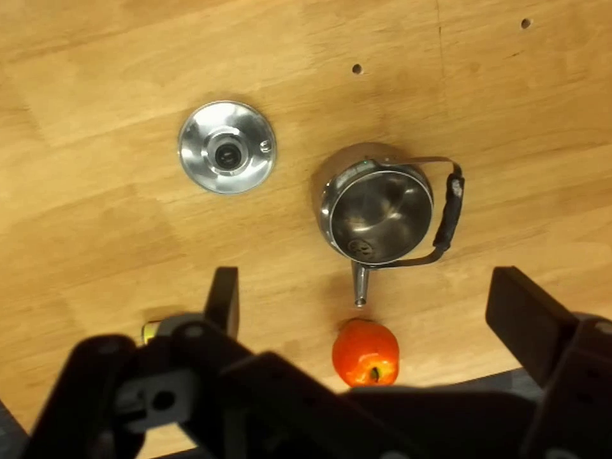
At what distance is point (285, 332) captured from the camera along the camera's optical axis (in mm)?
584

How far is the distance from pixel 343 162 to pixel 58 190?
28.8cm

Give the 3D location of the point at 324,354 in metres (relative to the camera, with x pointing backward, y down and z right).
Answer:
(-0.608, 0.162, 0.023)

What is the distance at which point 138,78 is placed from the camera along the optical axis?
0.423m

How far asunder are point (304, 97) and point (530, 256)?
0.333 metres

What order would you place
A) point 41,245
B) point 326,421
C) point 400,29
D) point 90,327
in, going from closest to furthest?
1. point 326,421
2. point 400,29
3. point 41,245
4. point 90,327

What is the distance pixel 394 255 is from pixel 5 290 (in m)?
0.429

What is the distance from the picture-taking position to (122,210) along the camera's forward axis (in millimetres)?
481

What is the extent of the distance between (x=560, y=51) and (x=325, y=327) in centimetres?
38.7

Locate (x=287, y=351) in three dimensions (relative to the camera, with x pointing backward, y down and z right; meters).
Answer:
(-0.600, 0.157, -0.025)

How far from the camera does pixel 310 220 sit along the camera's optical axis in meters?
0.513

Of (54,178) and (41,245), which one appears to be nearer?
(54,178)

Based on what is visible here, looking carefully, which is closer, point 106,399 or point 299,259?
point 106,399

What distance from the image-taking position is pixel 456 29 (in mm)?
437

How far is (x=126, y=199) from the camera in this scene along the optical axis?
18.74 inches

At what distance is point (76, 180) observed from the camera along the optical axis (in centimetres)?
46.2

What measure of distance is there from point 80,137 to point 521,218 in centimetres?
47.8

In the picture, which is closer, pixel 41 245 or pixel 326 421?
pixel 326 421

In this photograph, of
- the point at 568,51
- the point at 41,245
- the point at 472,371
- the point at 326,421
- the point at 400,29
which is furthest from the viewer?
the point at 472,371

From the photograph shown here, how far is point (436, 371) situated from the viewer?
25.32 inches

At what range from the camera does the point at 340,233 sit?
45.7 centimetres

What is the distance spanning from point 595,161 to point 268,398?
54.7 cm

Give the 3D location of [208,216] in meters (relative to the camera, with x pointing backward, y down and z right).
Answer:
(-0.496, -0.014, -0.105)
